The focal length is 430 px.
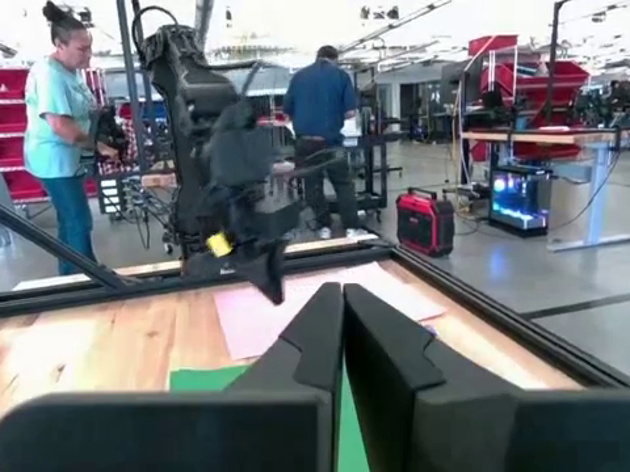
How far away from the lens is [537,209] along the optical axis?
3.618 m

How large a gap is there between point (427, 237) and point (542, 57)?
213.3cm

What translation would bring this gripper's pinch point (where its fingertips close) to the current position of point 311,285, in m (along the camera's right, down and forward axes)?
(-0.014, 0.068, 0.643)

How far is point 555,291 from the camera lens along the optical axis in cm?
265.5

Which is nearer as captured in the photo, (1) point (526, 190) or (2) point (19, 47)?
(1) point (526, 190)

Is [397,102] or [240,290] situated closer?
[240,290]

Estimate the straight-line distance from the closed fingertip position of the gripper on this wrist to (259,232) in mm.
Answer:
361

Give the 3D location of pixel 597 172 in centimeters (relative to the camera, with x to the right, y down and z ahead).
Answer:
(218.5, -49.2, 332.6)

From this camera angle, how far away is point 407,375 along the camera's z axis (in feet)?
0.206

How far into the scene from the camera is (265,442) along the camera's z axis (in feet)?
0.118

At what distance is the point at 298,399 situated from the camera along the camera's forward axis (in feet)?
0.121

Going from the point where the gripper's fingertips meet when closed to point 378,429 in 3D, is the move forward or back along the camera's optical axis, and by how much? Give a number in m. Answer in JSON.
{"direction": "back", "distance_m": 0.035}

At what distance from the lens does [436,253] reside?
3398mm

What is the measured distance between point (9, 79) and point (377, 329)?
5411 millimetres

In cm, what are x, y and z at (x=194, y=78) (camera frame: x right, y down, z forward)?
(-13.8, -18.1, 48.2)

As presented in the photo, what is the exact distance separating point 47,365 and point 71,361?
2.8 centimetres

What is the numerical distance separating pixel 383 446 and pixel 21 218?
0.806m

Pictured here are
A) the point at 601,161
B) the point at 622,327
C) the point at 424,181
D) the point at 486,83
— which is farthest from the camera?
the point at 424,181

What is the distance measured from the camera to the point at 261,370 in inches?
2.51

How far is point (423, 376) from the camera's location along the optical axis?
0.062 metres

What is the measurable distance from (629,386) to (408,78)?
16.684 feet

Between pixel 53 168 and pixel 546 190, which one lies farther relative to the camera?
pixel 546 190

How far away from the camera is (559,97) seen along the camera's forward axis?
367.0 cm

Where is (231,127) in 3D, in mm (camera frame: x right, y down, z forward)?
(-82, -107, 418)

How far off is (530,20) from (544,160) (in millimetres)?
1769

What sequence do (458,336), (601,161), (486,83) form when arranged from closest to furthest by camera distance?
(458,336) < (601,161) < (486,83)

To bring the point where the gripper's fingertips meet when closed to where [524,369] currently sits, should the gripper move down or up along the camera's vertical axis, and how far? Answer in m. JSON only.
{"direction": "down", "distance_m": 0.127}
